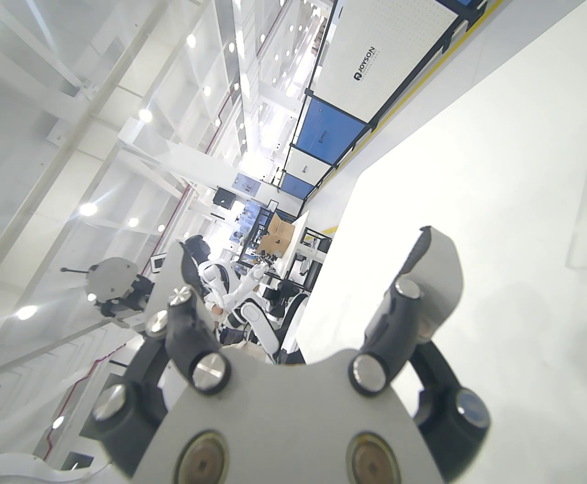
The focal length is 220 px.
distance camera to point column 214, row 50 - 4.62 meters.
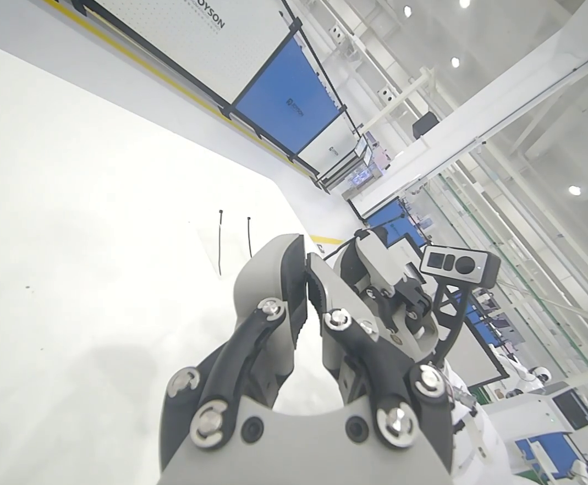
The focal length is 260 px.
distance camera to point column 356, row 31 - 4.52 meters.
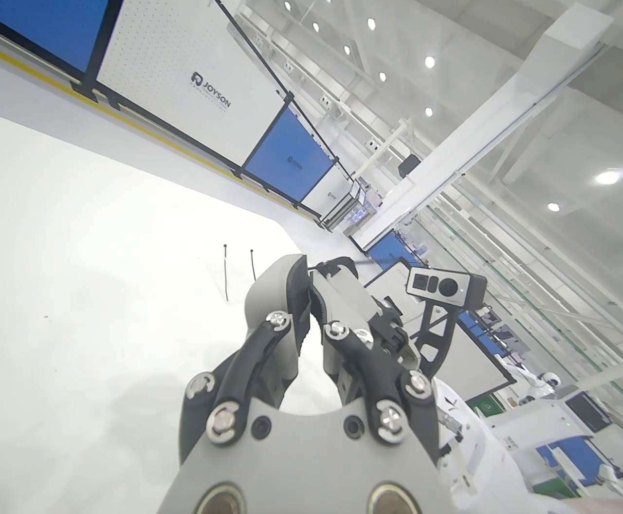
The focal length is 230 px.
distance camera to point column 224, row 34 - 1.47 meters.
